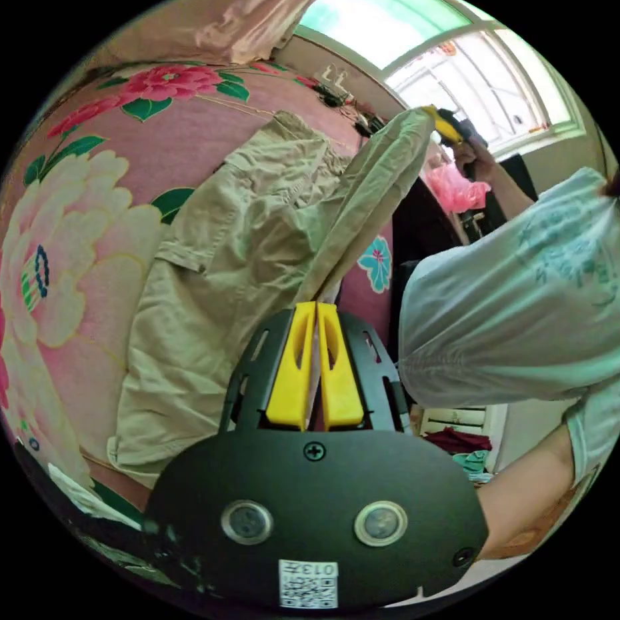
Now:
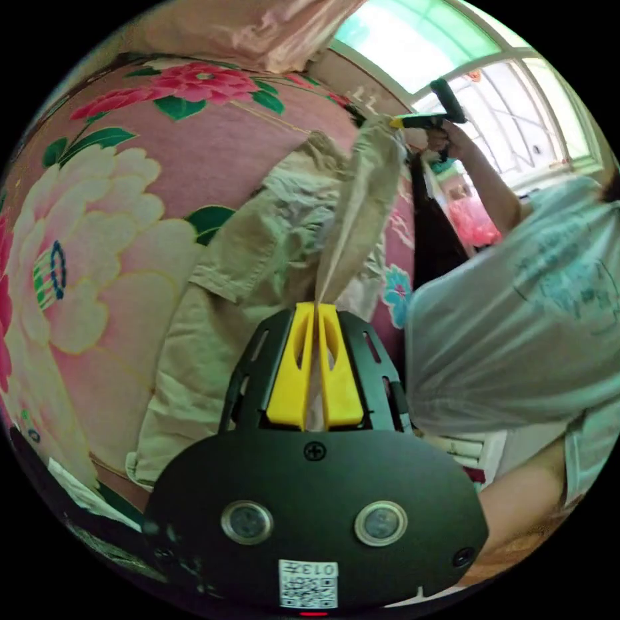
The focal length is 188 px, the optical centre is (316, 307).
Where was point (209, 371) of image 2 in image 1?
[175, 340]
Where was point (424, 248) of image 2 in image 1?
[404, 218]
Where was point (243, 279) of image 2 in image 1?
[205, 248]
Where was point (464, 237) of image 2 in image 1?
[445, 204]
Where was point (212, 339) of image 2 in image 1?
[178, 309]
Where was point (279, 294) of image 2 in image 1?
[242, 257]
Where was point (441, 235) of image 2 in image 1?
[422, 204]
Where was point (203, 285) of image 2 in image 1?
[168, 258]
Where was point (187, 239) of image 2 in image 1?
[153, 221]
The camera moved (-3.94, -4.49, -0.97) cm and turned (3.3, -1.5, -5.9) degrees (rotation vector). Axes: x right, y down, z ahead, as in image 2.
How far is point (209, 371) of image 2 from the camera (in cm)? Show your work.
Match in image 1: (175, 340)
Lens distortion: too large to triangulate
Estimated depth: about 21.1 cm
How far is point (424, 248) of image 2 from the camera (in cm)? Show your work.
Match in image 1: (404, 218)
Lens distortion: too large to triangulate
Estimated depth: about 97.8 cm
